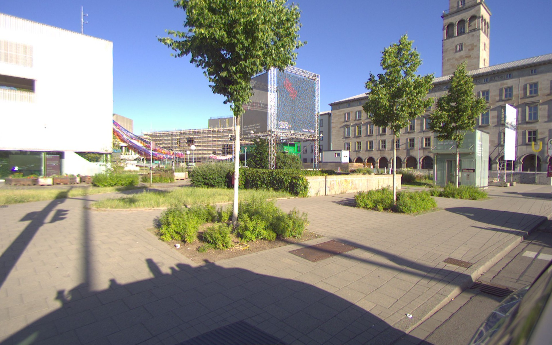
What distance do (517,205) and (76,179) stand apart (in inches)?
1101

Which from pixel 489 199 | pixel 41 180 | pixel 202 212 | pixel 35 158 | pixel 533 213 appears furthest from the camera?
pixel 35 158

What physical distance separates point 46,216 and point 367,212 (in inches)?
355

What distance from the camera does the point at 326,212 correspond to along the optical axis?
8.55 meters

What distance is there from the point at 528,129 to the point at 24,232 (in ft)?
227

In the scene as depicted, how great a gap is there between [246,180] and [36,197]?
30.9 feet

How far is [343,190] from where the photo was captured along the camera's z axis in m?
14.9

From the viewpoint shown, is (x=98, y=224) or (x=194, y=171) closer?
(x=98, y=224)

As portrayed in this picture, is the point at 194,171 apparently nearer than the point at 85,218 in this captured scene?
No

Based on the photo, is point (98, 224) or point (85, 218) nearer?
point (98, 224)

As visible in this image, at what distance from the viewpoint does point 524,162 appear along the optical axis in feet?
171

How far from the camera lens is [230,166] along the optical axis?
58.5 ft

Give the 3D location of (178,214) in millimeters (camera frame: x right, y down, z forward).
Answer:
(-1926, 894, 5857)

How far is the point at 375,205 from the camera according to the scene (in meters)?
10.2

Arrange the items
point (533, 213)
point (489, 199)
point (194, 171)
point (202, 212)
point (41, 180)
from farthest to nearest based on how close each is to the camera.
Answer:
point (41, 180)
point (194, 171)
point (489, 199)
point (533, 213)
point (202, 212)

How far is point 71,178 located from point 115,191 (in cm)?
949

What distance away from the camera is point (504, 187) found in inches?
836

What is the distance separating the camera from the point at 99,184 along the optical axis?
2003cm

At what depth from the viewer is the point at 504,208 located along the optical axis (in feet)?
34.5

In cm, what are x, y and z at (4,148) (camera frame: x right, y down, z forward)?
(-2244, -166, 2392)

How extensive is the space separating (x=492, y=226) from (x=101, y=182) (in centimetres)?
2184

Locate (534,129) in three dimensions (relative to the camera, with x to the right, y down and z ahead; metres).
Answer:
(50.77, -7.33, 55.32)

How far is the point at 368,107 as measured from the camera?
11.9 meters
